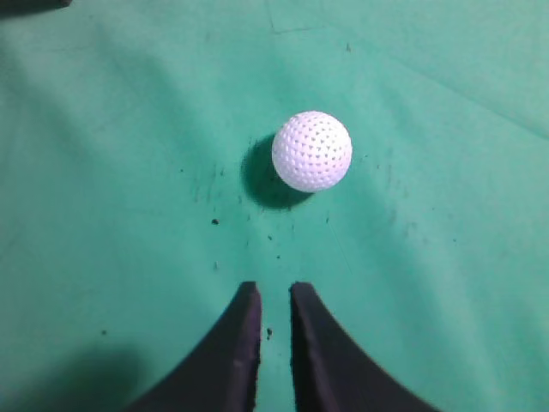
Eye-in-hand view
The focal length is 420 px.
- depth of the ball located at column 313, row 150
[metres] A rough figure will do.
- About 0.20 metres.
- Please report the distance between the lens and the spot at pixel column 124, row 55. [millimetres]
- About 238 millimetres.
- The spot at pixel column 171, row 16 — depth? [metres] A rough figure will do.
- About 0.24 metres.
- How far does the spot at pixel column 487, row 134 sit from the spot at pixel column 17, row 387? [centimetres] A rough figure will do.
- About 29 centimetres.
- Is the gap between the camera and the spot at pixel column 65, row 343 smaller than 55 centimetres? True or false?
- True.
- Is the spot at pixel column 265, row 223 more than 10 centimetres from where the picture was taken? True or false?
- True.
